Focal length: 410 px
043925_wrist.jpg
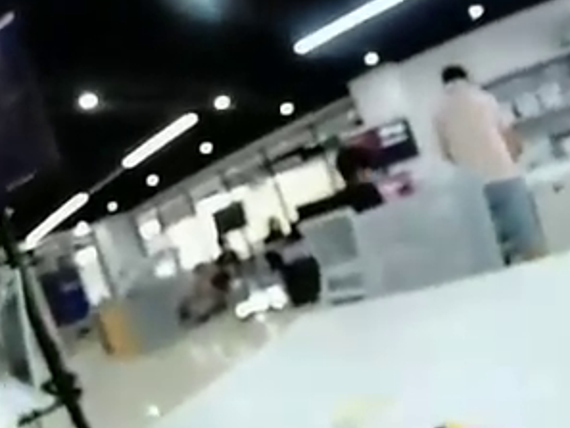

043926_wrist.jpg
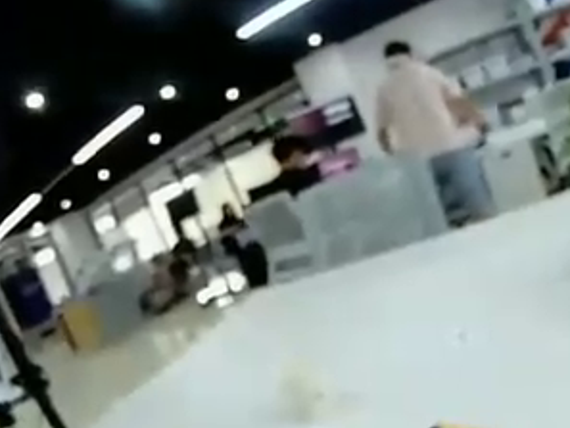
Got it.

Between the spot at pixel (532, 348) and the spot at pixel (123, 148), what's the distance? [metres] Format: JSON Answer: {"answer_m": 5.59}
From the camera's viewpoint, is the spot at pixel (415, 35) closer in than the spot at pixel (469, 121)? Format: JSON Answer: {"answer": false}
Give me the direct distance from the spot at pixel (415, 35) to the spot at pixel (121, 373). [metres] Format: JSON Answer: {"answer_m": 5.06}
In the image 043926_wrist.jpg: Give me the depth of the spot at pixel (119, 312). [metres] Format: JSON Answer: {"answer_m": 4.84}
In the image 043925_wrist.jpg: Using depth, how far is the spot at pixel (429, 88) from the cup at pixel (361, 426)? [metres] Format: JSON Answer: {"answer_m": 5.01}
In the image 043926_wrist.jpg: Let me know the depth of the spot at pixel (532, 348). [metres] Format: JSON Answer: {"answer_m": 0.42}
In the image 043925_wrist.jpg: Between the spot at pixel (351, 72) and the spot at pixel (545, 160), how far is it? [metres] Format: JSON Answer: {"answer_m": 2.68}
